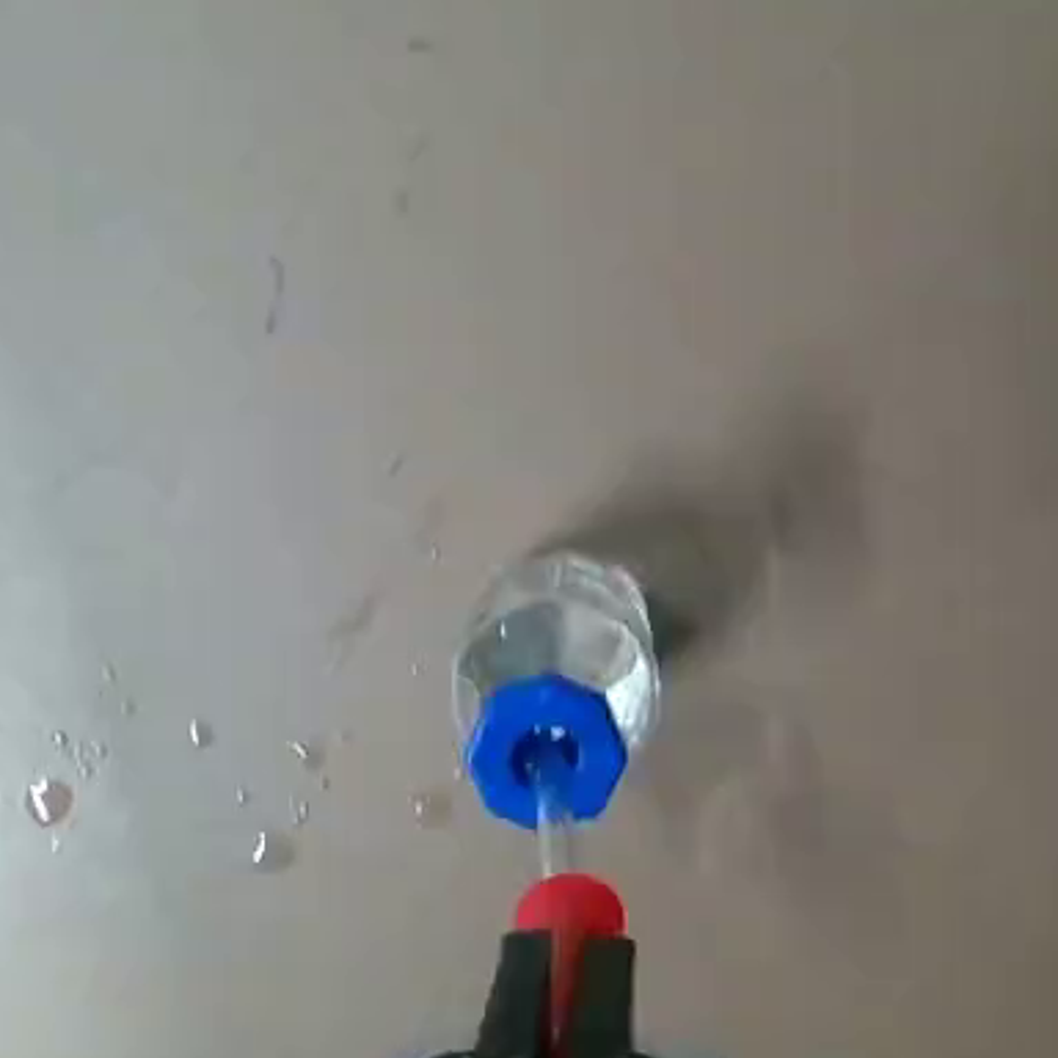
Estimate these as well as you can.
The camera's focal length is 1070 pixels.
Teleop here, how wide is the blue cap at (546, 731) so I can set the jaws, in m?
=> 0.034
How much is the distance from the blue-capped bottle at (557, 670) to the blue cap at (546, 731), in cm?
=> 1.5
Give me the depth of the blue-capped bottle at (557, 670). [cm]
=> 24.9
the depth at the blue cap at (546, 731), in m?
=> 0.243
